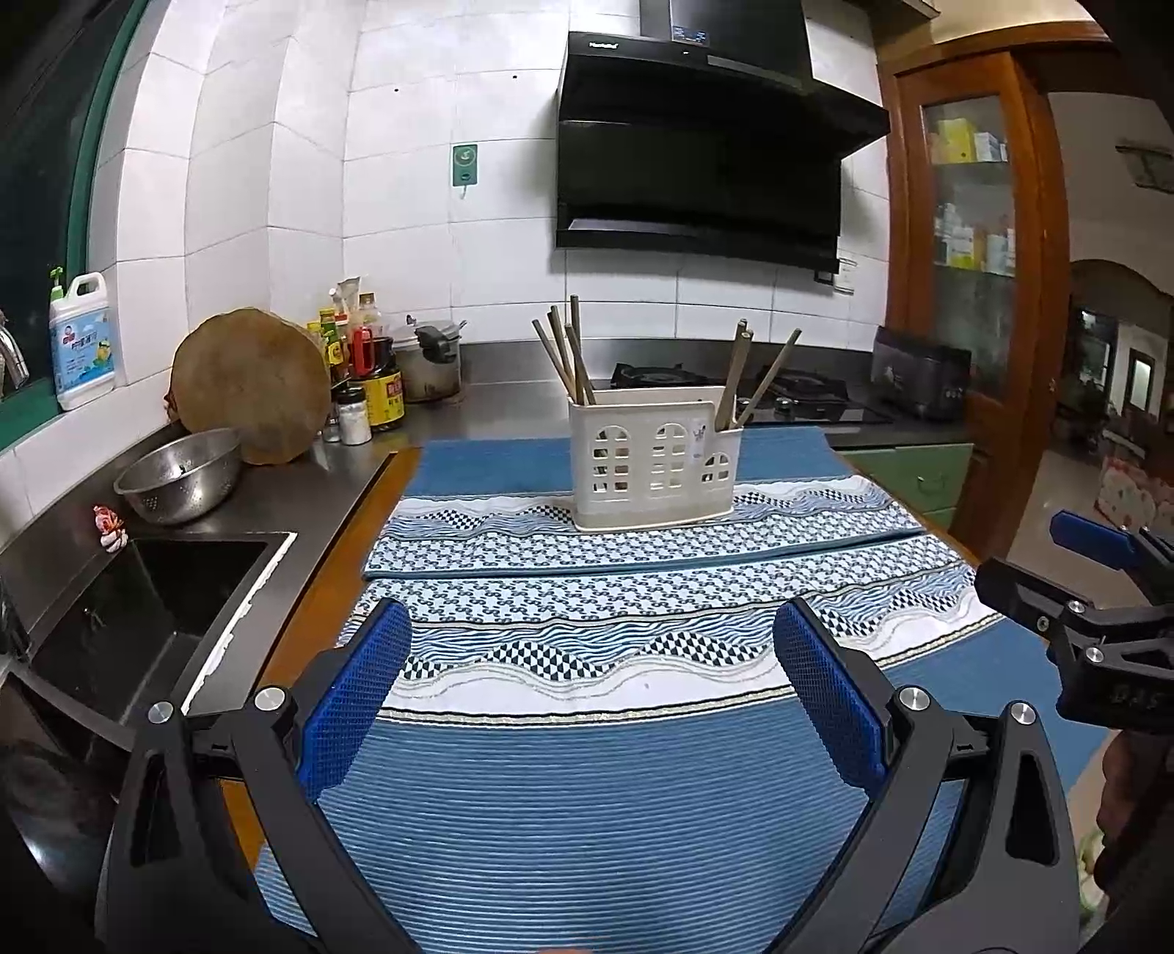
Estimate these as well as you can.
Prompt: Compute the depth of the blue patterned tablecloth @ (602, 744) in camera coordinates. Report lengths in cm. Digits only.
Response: 25.9

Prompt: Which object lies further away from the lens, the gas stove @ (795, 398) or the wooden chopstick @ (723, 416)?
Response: gas stove

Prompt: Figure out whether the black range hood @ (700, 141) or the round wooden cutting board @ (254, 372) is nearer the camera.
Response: round wooden cutting board

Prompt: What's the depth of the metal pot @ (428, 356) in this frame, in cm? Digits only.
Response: 98.6

